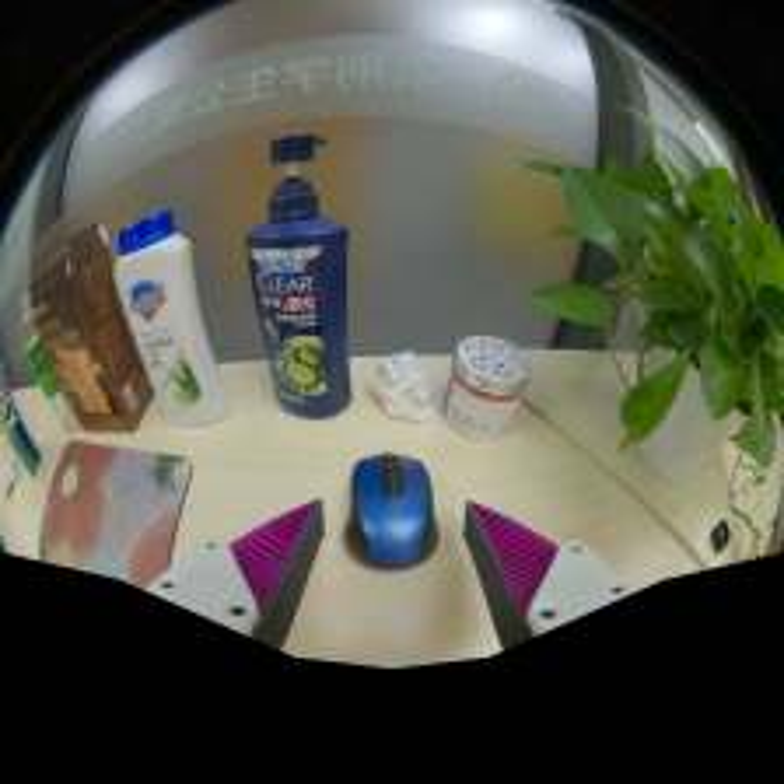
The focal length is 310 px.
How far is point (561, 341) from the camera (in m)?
0.476
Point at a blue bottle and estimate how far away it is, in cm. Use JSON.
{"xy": [299, 260], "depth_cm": 18.0}
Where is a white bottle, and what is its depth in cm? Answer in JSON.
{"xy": [152, 271], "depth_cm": 15.7}
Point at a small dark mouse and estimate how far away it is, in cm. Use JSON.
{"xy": [393, 523], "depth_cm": 17.0}
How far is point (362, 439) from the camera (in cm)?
26.5
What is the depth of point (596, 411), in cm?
30.8
